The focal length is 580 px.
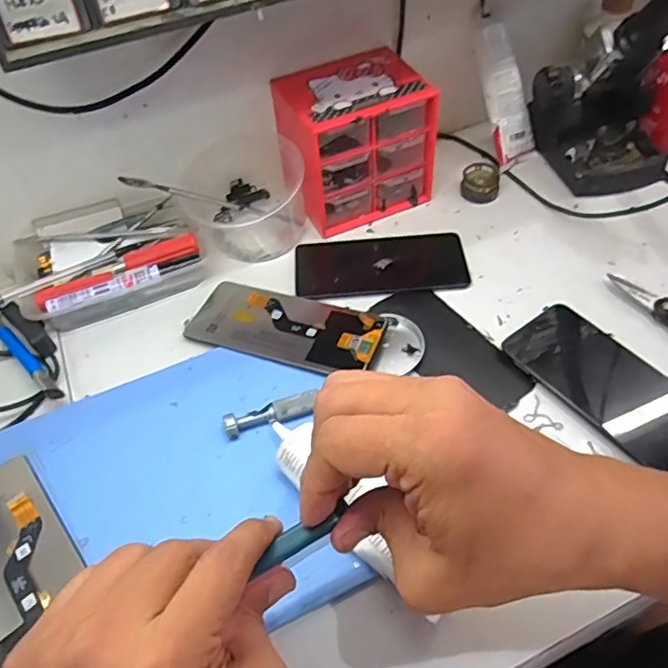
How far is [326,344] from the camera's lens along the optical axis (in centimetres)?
47.7

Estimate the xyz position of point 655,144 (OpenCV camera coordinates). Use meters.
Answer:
(0.334, -0.197, 0.609)

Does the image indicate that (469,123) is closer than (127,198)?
No

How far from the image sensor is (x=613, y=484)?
235 millimetres

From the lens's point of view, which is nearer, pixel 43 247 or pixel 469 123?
pixel 43 247

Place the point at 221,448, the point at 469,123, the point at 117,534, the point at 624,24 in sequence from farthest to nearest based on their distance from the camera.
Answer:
the point at 469,123, the point at 624,24, the point at 221,448, the point at 117,534

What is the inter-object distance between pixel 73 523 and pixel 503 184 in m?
0.498

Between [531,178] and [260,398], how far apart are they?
1.233 ft

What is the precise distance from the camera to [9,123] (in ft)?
1.675

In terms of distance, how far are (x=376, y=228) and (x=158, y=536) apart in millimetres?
346

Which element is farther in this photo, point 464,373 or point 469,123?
point 469,123

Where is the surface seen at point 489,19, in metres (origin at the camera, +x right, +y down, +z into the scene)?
(0.157, -0.317, 0.590)

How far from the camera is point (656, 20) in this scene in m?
0.493

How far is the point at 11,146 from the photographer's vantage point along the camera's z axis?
0.518 metres

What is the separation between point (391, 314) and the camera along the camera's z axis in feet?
1.642

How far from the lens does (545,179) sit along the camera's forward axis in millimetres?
610

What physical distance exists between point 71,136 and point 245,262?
0.627 ft

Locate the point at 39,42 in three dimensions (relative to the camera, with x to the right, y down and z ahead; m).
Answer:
(-0.174, -0.172, 0.345)

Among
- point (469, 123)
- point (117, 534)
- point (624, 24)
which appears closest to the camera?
point (117, 534)

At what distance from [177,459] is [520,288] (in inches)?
12.70

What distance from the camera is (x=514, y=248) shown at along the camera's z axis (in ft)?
1.813

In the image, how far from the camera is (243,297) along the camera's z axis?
0.524 m

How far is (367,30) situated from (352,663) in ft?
1.781
